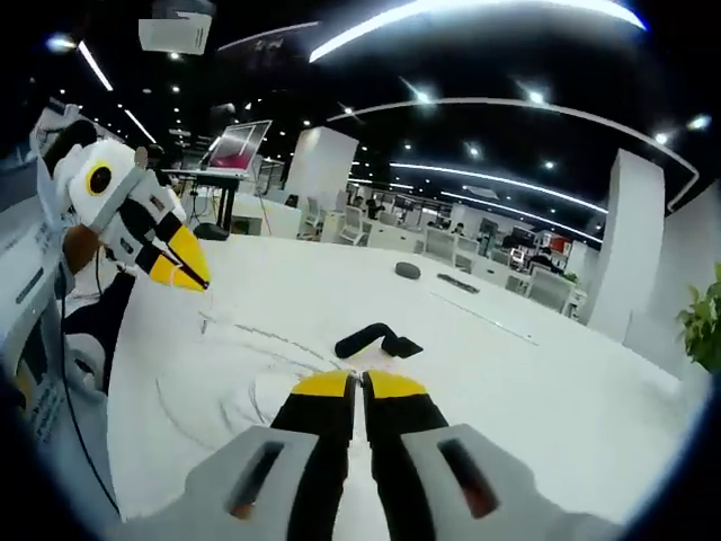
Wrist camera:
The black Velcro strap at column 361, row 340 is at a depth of 0.23 m.
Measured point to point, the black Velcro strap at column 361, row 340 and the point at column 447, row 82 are 3.34 m apart.
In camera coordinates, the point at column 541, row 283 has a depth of 1.66 m.
